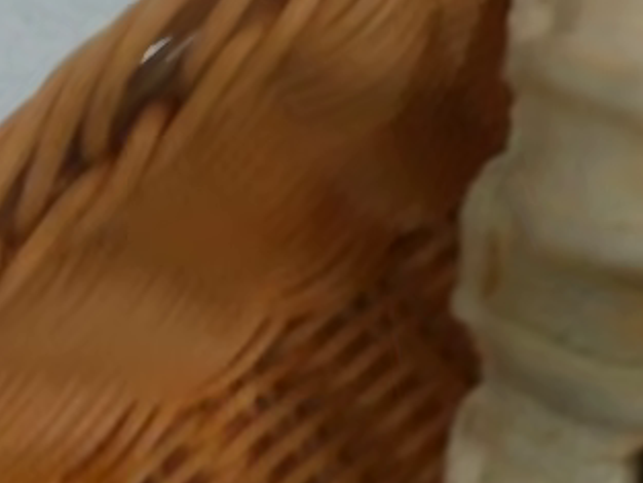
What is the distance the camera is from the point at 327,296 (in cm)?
21.4

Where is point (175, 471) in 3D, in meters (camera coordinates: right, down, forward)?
(-0.025, 0.039, 0.215)

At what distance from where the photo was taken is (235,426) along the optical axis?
0.215 m

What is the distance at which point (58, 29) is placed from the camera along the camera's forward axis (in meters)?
0.222

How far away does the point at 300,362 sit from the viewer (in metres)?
0.215

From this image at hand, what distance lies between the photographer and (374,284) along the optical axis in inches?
8.45

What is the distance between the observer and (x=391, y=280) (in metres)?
0.215

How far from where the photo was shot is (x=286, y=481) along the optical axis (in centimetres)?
21.6

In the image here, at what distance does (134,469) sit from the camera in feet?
0.703

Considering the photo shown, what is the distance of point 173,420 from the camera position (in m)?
0.214
